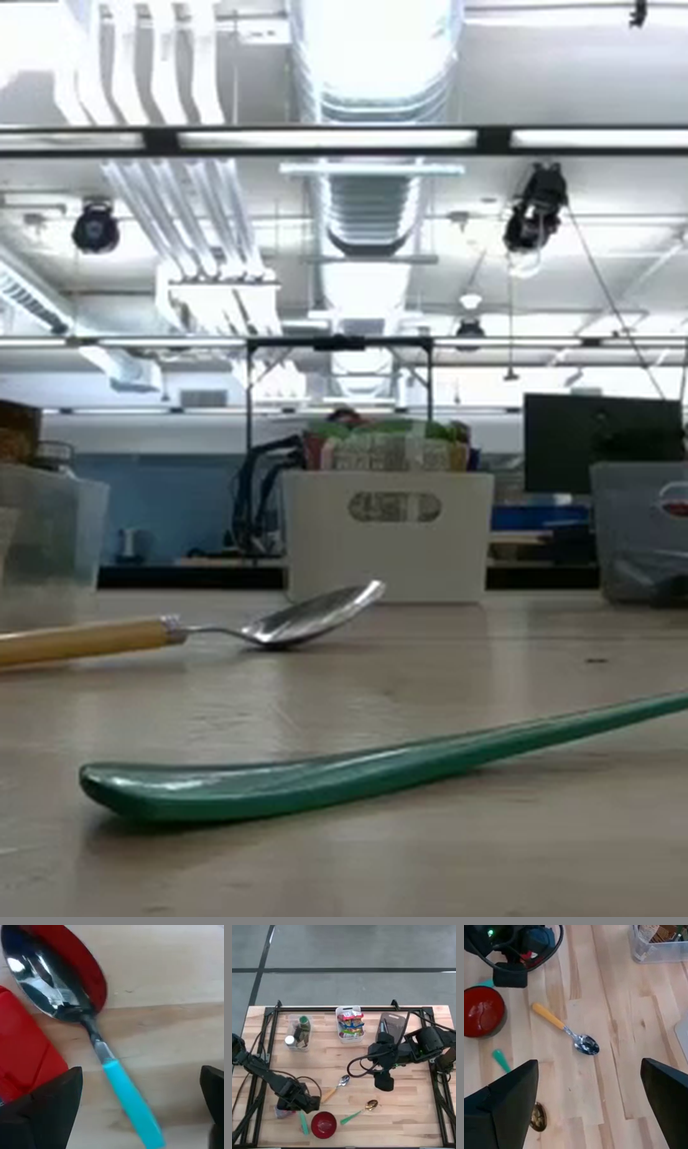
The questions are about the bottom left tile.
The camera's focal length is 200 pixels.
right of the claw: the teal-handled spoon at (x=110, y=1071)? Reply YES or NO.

NO

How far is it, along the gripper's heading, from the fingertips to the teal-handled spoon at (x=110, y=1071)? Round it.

Roughly 2 cm ahead of the tips.

